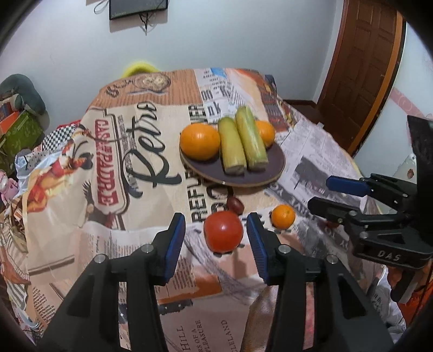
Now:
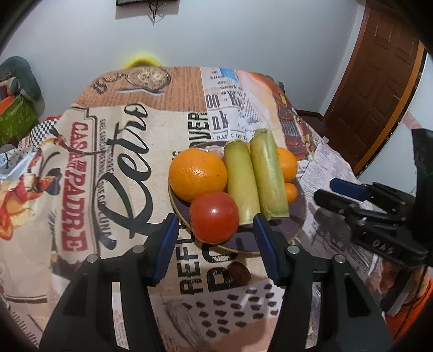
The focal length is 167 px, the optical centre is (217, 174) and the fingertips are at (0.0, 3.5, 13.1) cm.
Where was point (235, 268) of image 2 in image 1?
[231, 201]
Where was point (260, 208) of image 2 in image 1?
[245, 156]
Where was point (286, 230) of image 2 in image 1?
[269, 174]
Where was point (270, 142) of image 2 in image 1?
[248, 113]
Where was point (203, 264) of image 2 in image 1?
[208, 200]
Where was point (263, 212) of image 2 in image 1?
[248, 160]
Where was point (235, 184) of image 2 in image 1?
[226, 143]
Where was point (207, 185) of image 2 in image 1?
[207, 143]
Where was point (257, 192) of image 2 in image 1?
[242, 147]
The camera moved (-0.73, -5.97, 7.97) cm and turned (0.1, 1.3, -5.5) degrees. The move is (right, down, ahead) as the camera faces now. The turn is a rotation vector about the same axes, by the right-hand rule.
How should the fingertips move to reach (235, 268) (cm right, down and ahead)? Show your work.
In image 1: (231, 201)
Lens distortion: too large to triangulate
Depth by eye ≈ 15.2 cm
Right of the camera ≈ 1.9 cm
Down from the camera ≈ 9.7 cm
From the fingertips = (right, down, depth) − fingertips = (1.9, 9.7, 15.2) − (0.0, 3.5, 13.1) = (1.9, 6.2, 2.1) cm
Is that point where the fingertips would close? no
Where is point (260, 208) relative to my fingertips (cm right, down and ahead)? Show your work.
In image 1: (245, 156)
Lens distortion: small
With the camera's turn undone = (245, 156) rotated by (-0.1, -1.3, 5.5) degrees = (243, 159)
Disparity in y = 159 − 208 = -49 px
Pixels from centre = 159 − 174 = -15 px
Depth = (focal length × move down − pixels from centre × move ahead) / disparity = (167 × (-5.97) − (-15) × 7.97) / (-49) = (-996.99 − (-119.55)) / (-49) = -877.44 / (-49) = 17.9 cm
Right of the camera ≈ 4.8 cm
Down from the camera ≈ 3.7 cm
From the fingertips = (right, down, depth) − fingertips = (4.8, 3.7, 17.9) − (0.0, 3.5, 13.1) = (4.8, 0.2, 4.8) cm
Is that point where the fingertips would close? no
